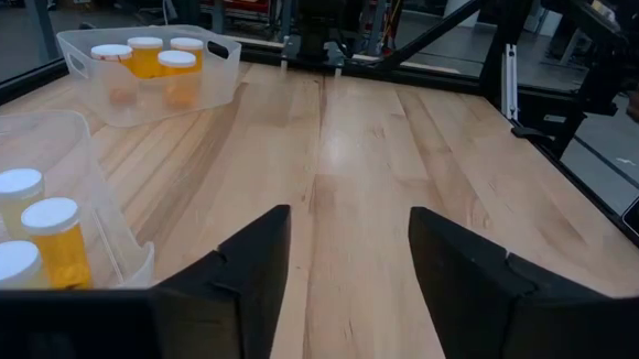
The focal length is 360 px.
Prompt: Hey, is the white cap near 50,216 within 300 mm of your fingertips right now?
Response: yep

Prompt: Sideways, where's the small medicine bottle near 15,186 compared to the fingertips? Tell me briefly.
Response: 198 mm to the left, approximately.

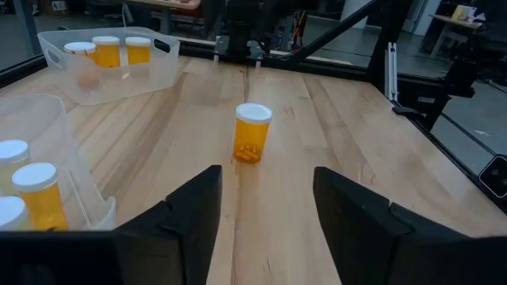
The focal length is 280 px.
Prompt: Hey, is the small medicine bottle near 8,153 within 100 mm of your fingertips right now?
Response: nope

Prompt: Sideways, where's the white cap near 253,113 compared to the fingertips? Tell me briefly.
Response: 3 mm to the left, approximately.

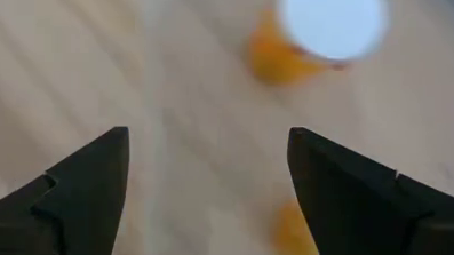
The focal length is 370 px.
Prompt: Hey, is the white cap within 210 mm of your fingertips right now?
Response: yep

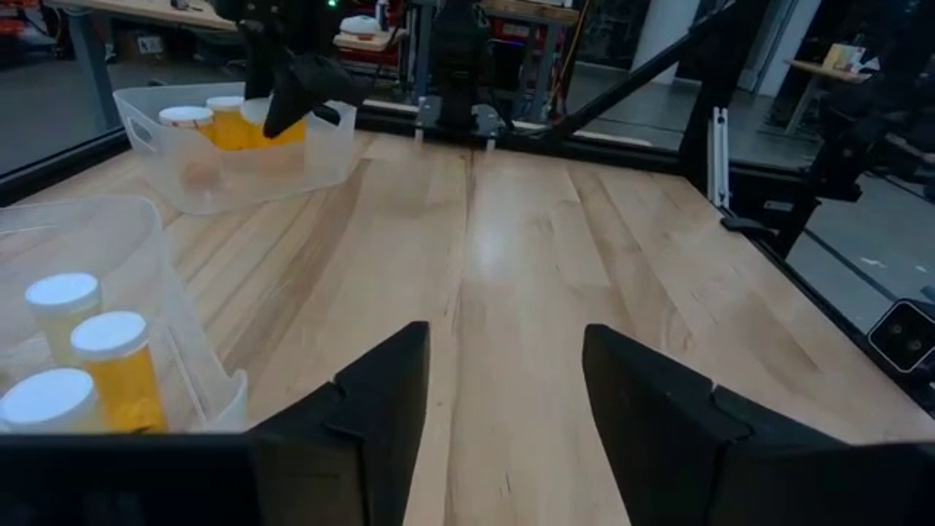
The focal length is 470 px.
Prompt: Hey, is the white cap near 108,336 within 380 mm of your fingertips right now?
Response: yep

